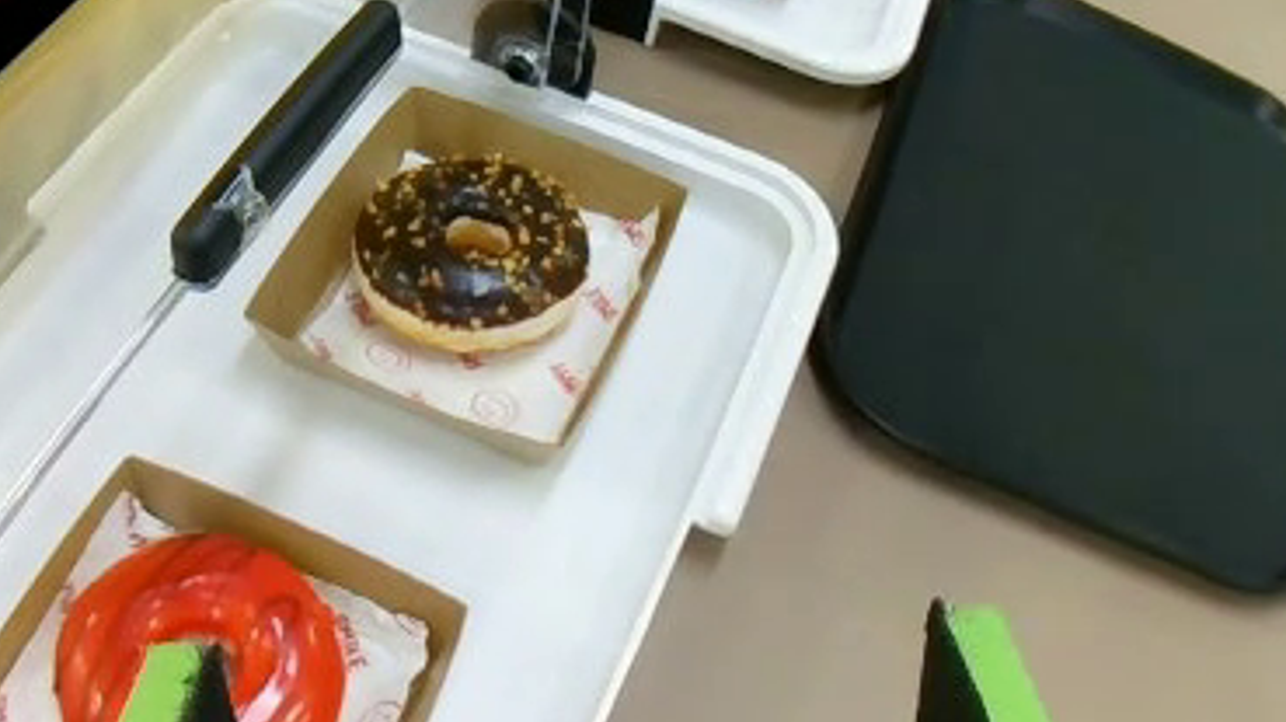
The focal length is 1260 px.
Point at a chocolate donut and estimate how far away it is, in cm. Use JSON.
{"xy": [468, 238], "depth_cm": 49.9}
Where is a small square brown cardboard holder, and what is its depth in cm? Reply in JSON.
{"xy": [196, 507], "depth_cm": 41.6}
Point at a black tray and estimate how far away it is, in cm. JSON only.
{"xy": [1082, 305], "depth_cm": 54.0}
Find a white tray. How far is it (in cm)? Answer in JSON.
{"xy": [555, 552], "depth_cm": 44.6}
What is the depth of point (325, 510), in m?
0.449
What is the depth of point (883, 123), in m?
0.593
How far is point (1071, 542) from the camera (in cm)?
46.5
